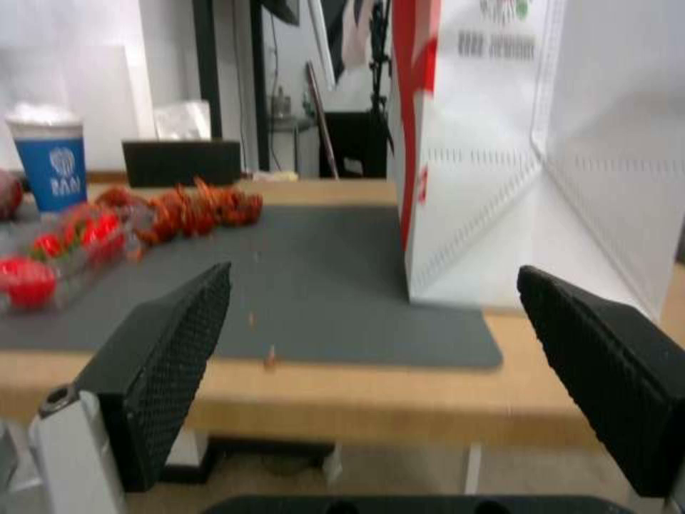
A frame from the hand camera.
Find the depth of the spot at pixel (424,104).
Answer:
roughly 262 mm
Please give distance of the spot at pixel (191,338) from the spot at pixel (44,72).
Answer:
roughly 1055 mm
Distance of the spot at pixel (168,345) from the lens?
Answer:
roughly 80 mm
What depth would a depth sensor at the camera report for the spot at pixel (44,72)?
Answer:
roughly 821 mm
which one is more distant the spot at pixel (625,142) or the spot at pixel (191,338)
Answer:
the spot at pixel (625,142)
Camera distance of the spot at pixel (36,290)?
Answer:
roughly 289 mm
